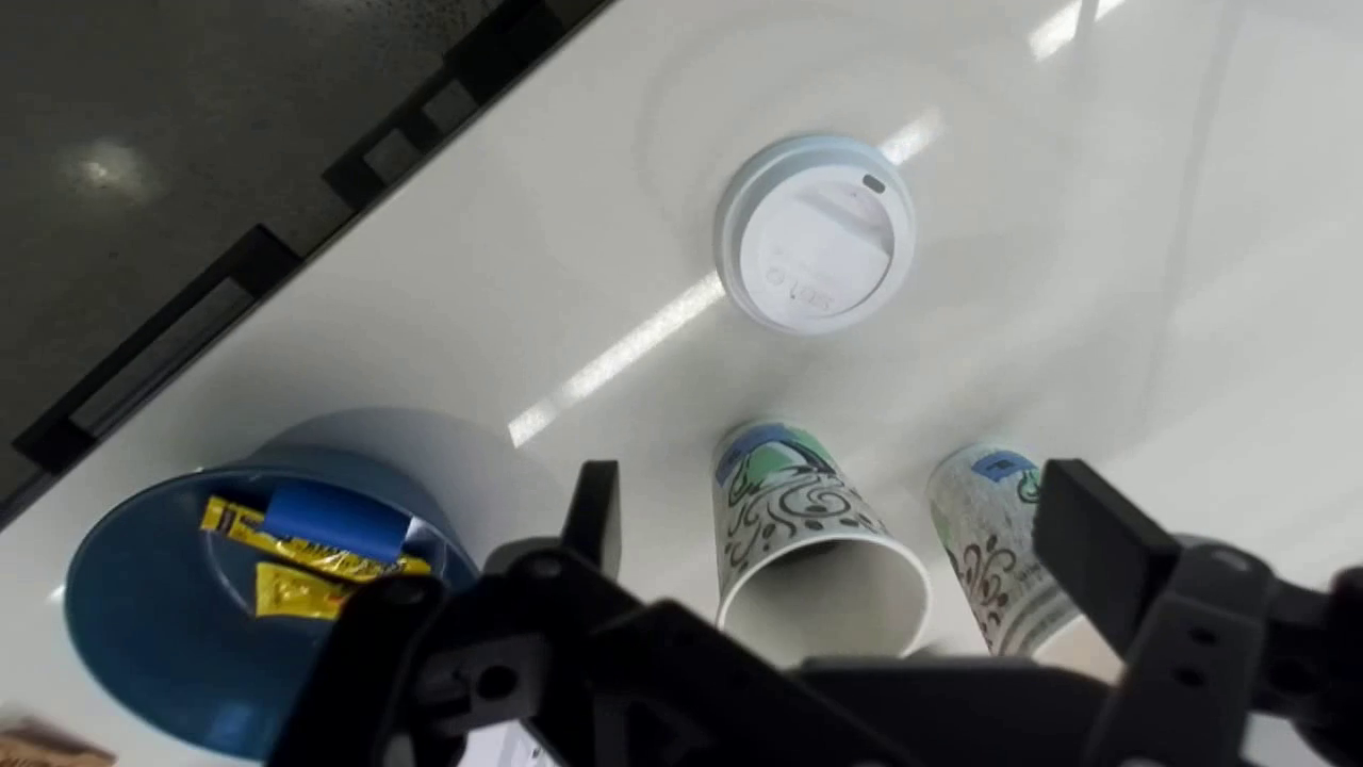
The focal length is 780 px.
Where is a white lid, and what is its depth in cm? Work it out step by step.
Position in the image: (816, 209)
Edges: (716, 235), (914, 235)
Apparent span = 914 - 716 = 198 px
Real span ≈ 8.6 cm
Depth = focal length * real span / apparent span = 780 * 8.6 / 198 = 33.9 cm
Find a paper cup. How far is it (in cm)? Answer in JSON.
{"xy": [825, 594], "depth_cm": 36.2}
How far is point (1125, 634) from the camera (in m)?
0.128
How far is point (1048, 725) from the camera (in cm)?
8.6
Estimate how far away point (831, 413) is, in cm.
40.3
